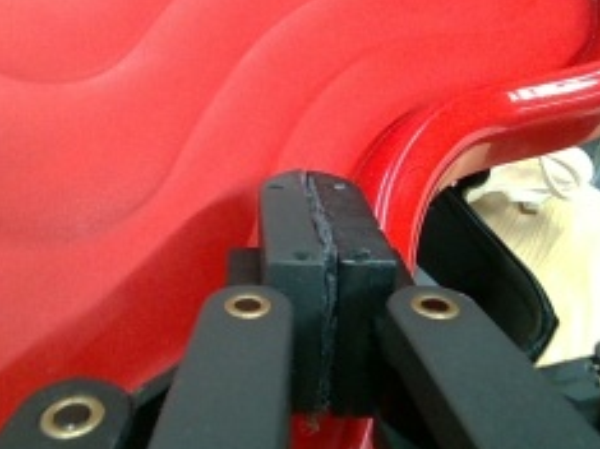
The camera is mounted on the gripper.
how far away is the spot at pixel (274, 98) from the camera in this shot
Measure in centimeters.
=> 13.1
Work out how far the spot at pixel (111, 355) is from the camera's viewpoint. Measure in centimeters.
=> 11.2
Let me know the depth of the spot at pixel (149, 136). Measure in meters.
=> 0.115
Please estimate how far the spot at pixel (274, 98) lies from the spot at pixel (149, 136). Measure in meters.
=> 0.032
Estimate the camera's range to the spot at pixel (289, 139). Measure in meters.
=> 0.132
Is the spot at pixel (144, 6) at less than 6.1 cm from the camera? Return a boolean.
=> False
